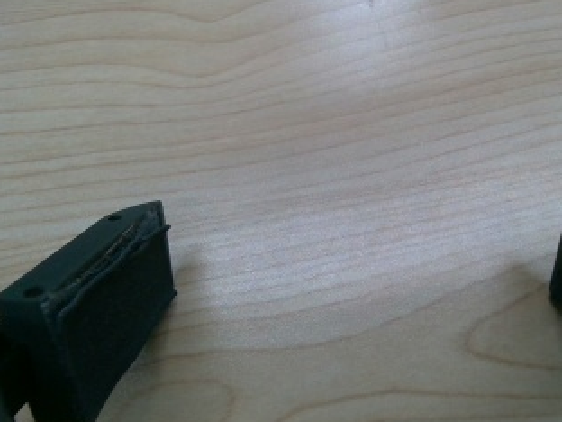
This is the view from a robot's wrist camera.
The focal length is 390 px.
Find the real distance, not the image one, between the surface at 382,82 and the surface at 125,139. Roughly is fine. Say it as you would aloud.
ten centimetres
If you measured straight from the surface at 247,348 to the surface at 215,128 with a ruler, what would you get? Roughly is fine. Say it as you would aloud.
eight centimetres
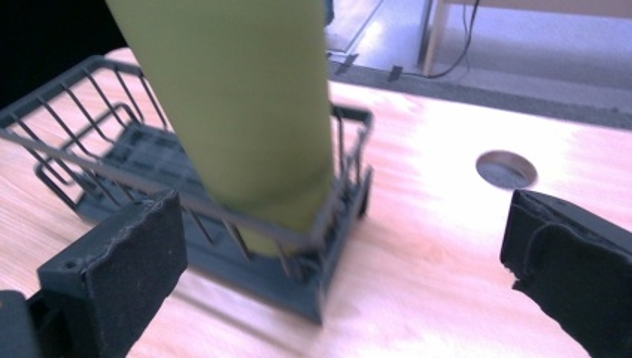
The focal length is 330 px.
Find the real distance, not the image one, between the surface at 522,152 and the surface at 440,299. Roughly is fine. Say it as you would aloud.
seventeen centimetres
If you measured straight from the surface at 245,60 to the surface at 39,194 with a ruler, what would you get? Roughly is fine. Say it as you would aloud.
thirty-two centimetres
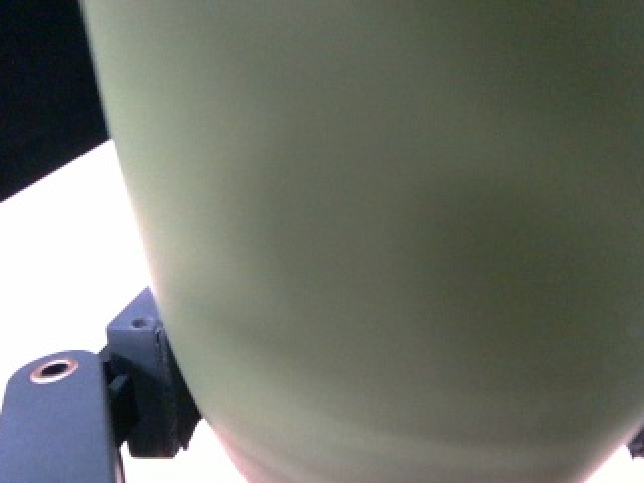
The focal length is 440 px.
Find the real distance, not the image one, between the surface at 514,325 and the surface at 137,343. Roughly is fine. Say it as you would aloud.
six centimetres
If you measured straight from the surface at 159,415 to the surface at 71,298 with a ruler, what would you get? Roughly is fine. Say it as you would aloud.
thirty-four centimetres
